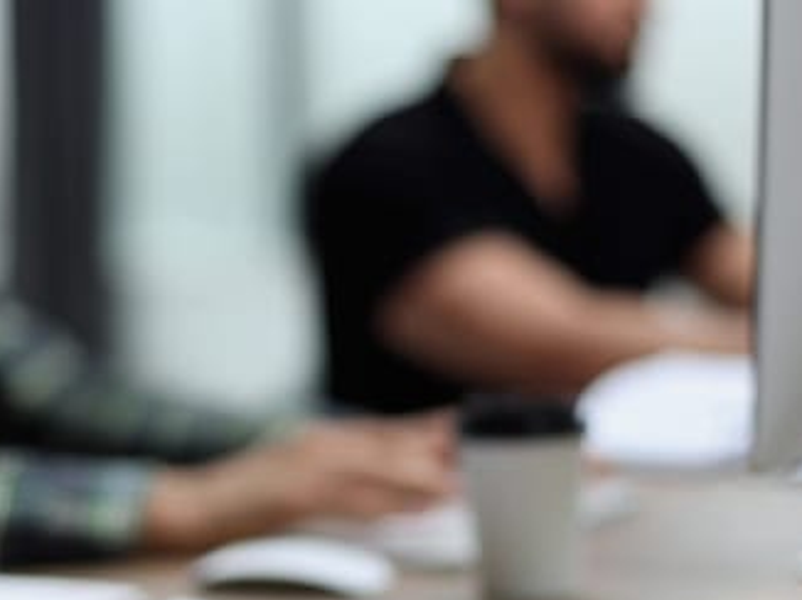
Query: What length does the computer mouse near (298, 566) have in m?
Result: 0.10 m
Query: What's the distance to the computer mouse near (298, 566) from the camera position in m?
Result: 1.69 m
